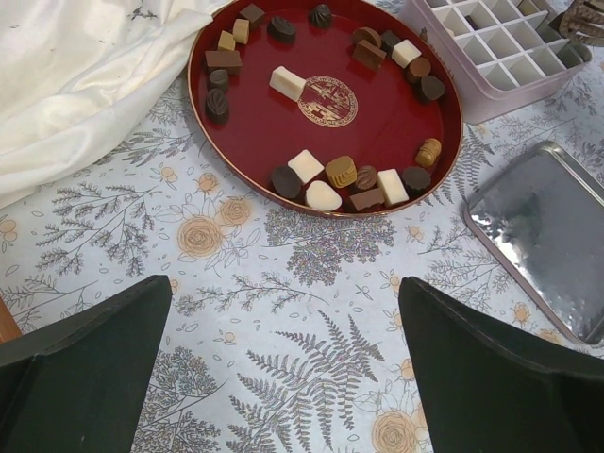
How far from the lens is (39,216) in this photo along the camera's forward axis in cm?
33.6

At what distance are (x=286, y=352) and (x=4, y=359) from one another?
284mm

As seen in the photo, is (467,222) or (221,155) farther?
(467,222)

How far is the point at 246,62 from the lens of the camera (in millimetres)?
447

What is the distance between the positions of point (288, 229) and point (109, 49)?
250mm

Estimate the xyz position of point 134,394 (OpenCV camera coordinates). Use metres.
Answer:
(-0.048, 0.049, 0.115)

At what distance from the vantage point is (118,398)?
10.3 cm

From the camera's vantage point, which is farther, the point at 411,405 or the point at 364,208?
the point at 364,208

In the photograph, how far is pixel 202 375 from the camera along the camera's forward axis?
31.8 centimetres

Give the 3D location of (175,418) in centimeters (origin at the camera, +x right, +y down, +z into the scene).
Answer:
(-9.6, 14.5, 30.1)

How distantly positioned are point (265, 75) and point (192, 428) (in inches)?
13.91

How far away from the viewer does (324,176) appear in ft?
1.328

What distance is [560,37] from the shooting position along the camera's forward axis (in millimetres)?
524

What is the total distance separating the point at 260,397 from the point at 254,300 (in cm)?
7.9

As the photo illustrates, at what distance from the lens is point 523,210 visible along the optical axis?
45.5 centimetres

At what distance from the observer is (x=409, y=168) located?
1.380ft

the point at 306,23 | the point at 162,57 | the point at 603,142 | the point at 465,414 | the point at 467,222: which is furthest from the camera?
the point at 603,142

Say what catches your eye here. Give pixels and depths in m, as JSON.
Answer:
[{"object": "red round tray", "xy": [261, 133], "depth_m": 0.415}]
